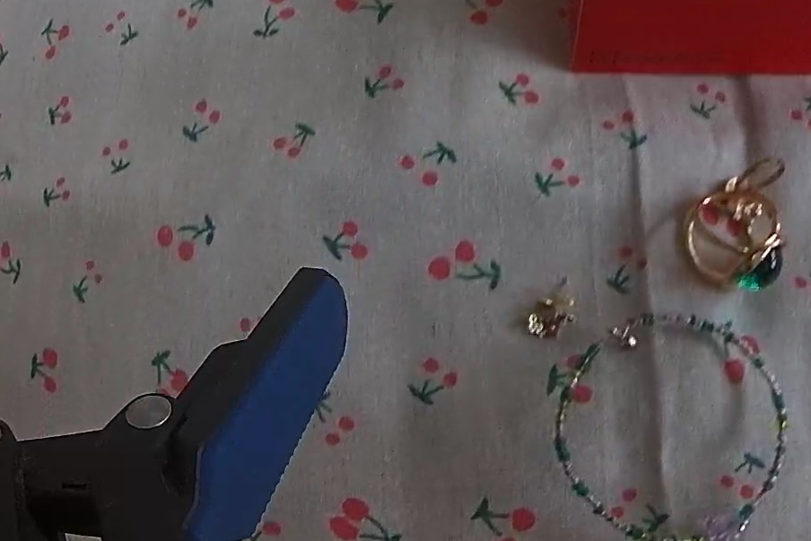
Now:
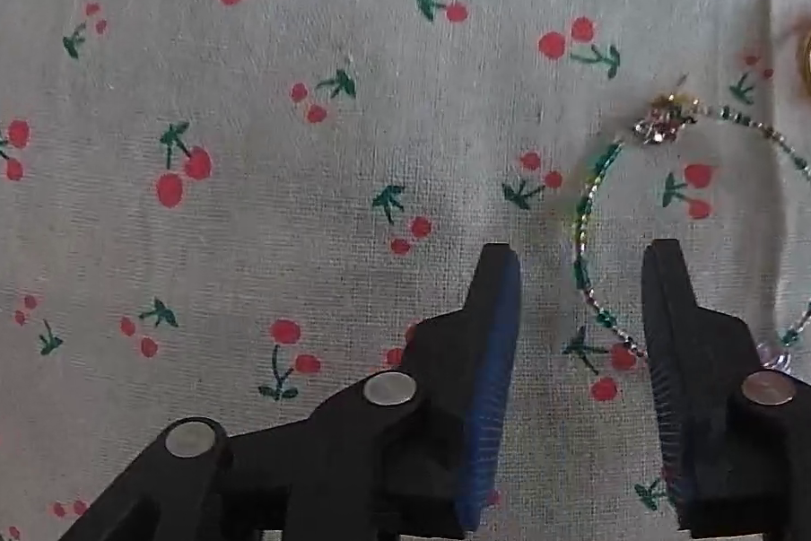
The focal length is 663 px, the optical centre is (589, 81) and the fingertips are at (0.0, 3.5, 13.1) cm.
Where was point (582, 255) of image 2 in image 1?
[479, 439]
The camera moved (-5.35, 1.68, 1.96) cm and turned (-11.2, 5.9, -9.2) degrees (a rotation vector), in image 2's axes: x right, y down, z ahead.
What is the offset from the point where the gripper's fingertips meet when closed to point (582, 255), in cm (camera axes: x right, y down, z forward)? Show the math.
In image 1: (479, 439)
Lens distortion: too large to triangulate
Depth ≈ 13.6 cm
Right of the camera = (x − centre x) × depth ÷ focal length = (582 − 589) × 13.6 ÷ 663 = -0.1 cm
Down from the camera = (y − centre y) × depth ÷ focal length = (255 − 81) × 13.6 ÷ 663 = 3.6 cm
From the fingertips = (right, down, depth) − fingertips = (-0.1, 3.6, 13.6) − (0.0, 3.5, 13.1) = (-0.1, 0.1, 0.5) cm
Between the fingers? yes
